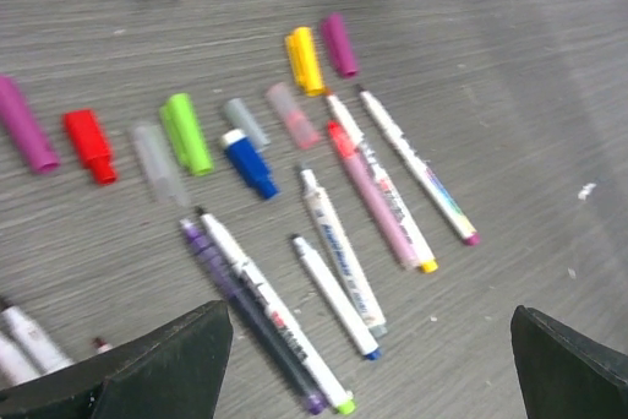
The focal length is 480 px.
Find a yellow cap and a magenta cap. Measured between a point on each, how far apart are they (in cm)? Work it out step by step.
Yellow cap: pixel (299, 42), depth ~ 29.5 cm
Magenta cap: pixel (332, 27), depth ~ 31.2 cm
Difference in the image plane ~ 2.6 cm
Depth difference = 31.2 - 29.5 = 1.7 cm
Total distance = sqrt(difference in the image plane**2 + depth difference**2) = sqrt(2.6**2 + 1.7**2) = 3.1 cm
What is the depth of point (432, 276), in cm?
32.2
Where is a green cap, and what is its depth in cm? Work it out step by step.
Pixel: (176, 115)
Edges: (171, 96), (198, 174)
Size in the image = sqrt((198 - 171)**2 + (174 - 96)**2) = 83 px
Real size ~ 4.2 cm
Depth = focal length * real size / size in the image = 480 * 4.2 / 83 = 24.3 cm
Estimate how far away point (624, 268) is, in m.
0.452
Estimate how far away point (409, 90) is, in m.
0.350
